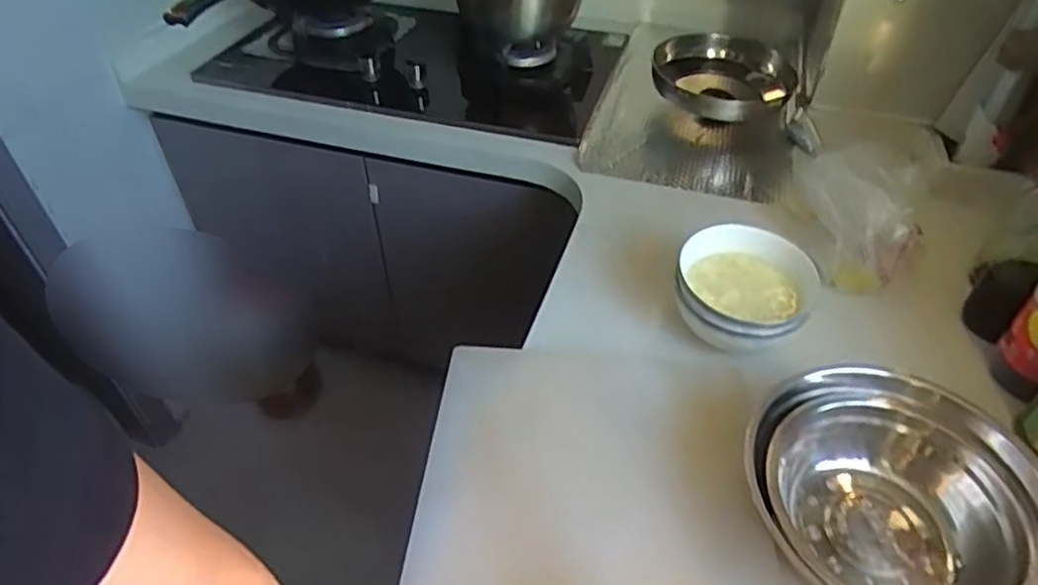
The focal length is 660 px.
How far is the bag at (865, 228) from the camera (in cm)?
83.0
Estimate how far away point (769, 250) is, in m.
0.696
